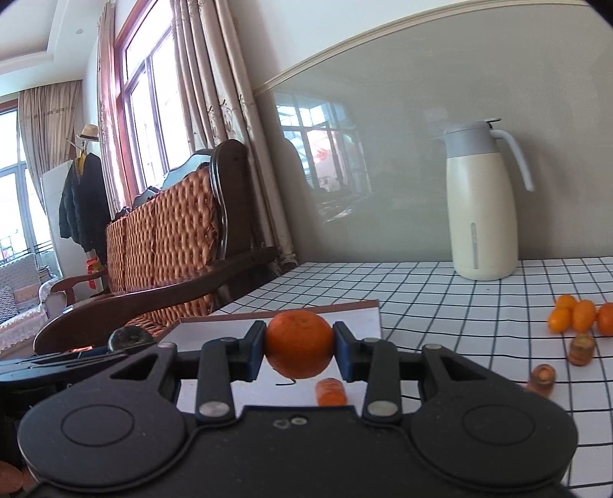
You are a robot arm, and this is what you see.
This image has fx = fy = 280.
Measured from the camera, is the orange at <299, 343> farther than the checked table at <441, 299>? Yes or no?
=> no
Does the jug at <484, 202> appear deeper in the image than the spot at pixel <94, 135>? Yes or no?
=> no
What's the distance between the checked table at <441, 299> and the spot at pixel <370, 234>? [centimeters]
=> The real-world distance between the checked table at <441, 299> and the spot at pixel <370, 234> is approximately 31.8 cm.
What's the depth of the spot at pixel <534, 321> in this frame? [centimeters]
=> Looking through the camera, the spot at pixel <534, 321> is about 26.8 cm away.
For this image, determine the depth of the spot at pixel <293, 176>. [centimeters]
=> The camera is separated from the spot at pixel <293, 176> by 80.2 cm.
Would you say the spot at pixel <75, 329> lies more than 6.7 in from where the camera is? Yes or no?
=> yes
